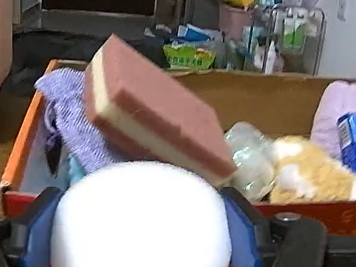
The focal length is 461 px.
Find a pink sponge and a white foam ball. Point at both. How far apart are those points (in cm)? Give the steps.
Pink sponge: at (157, 112), depth ≈ 26.1 cm
White foam ball: at (142, 240), depth ≈ 11.4 cm
Difference in the image plane ≈ 2.6 cm
Depth difference = 26.1 - 11.4 = 14.7 cm
Straight-line distance = √(difference in the image plane² + depth difference²) = √(2.6² + 14.7²) = 14.9 cm
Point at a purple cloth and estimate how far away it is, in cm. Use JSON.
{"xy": [71, 106], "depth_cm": 30.2}
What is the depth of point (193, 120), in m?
0.292
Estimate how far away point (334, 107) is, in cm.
40.5
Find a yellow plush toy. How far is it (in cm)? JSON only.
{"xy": [311, 167], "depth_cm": 29.0}
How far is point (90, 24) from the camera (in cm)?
445.1
